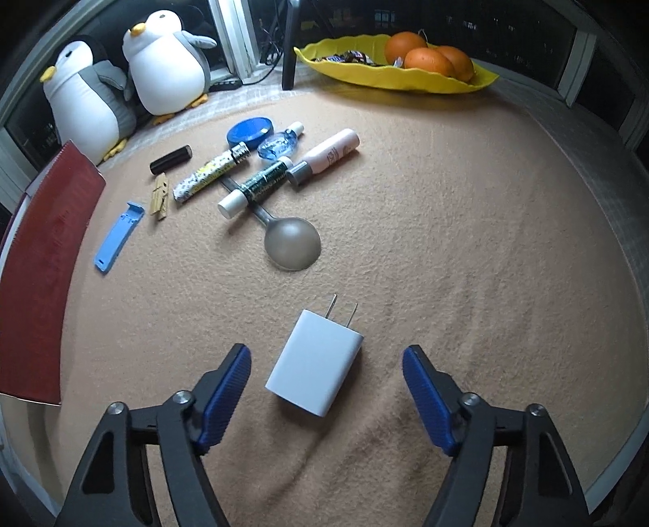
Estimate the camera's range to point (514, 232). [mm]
165mm.
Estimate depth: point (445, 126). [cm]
22cm.
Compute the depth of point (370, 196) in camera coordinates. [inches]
7in.
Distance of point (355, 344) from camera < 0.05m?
No.
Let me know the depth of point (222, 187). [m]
0.20m.
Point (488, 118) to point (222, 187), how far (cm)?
35cm.
